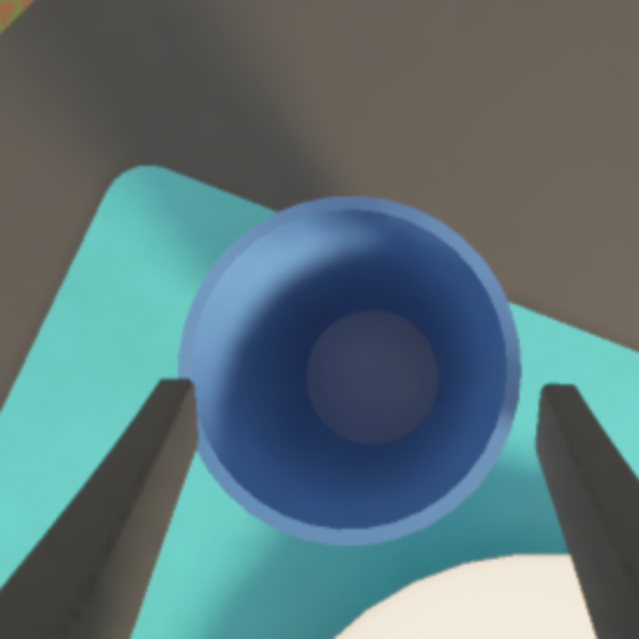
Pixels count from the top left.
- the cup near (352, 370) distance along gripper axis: 9.8 centimetres
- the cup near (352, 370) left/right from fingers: left 0.6 centimetres
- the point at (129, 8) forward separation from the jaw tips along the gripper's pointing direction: 17.8 centimetres
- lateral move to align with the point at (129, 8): left 9.3 centimetres
